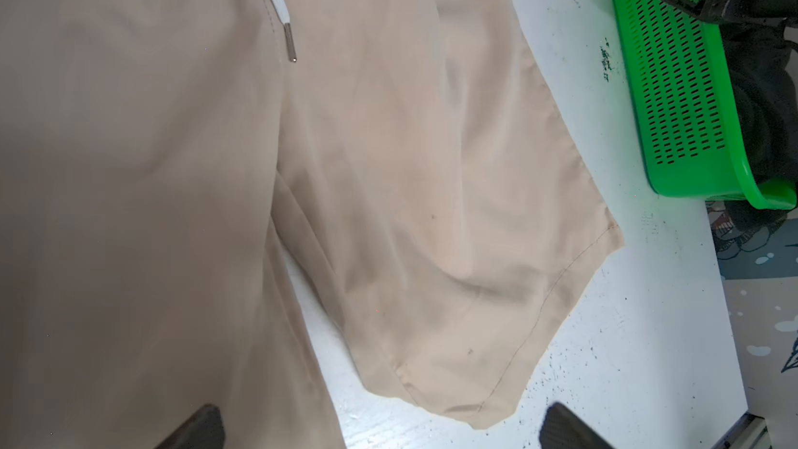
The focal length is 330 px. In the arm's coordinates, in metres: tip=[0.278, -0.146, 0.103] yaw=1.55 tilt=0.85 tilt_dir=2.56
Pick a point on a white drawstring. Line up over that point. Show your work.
White drawstring: at (284, 19)
Spot straight below the gripper: (290, 375)
Gap right in the picture ≈ -0.020 m
Gap up in the picture ≈ 0.172 m
Picture right, in the arm's axes = (cos(yaw), sin(yaw)) = (cos(1.55), sin(1.55)) = (0.021, 1.000)
Picture up, in the arm's axes = (-sin(yaw), cos(yaw)) = (-1.000, 0.021)
Move = gap right × picture right + gap up × picture up = -0.020 × (0.021, 1.000) + 0.172 × (-1.000, 0.021) = (-0.172, -0.016) m
Target = tip + move = (0.278, -0.146) + (-0.172, -0.016) = (0.106, -0.162) m
Distance to move = √((-0.172)² + (-0.016)²) = 0.173 m
Already lined up (within 0.02 m)? 0.173 ≥ 0.02, so no
